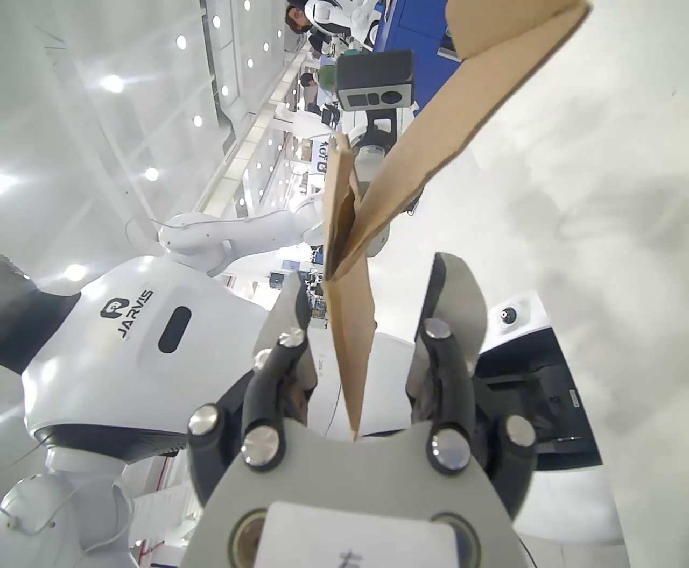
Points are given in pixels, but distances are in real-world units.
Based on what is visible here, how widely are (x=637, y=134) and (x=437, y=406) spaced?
308mm

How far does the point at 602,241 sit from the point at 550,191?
0.091m

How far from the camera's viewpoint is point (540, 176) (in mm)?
312

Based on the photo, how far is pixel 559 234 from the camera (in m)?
0.276

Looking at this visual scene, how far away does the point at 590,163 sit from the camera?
0.251 m

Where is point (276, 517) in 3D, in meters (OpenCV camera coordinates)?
(-0.015, 0.046, 0.046)

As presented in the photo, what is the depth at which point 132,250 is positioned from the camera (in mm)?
3746

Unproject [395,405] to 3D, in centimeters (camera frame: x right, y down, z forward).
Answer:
(7.4, 23.1, 45.5)

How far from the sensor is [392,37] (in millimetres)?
967

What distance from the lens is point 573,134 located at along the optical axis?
0.274m

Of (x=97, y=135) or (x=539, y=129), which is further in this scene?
(x=97, y=135)

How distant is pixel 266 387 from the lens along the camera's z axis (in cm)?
7.3

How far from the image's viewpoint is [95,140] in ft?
9.533

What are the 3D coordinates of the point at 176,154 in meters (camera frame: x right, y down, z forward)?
(-3.047, -2.060, 4.217)

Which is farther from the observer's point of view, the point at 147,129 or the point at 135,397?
the point at 147,129

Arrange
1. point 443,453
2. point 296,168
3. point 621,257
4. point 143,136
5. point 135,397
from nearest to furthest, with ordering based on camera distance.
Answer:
point 443,453 < point 621,257 < point 135,397 < point 143,136 < point 296,168

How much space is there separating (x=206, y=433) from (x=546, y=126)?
0.435 meters

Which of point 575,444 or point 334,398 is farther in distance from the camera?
point 575,444

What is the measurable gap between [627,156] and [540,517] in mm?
757

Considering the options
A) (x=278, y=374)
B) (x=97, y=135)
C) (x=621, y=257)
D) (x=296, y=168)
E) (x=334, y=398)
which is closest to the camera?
(x=278, y=374)

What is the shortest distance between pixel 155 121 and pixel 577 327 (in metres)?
5.289

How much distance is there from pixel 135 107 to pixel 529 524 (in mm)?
5325

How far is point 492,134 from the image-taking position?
420 mm
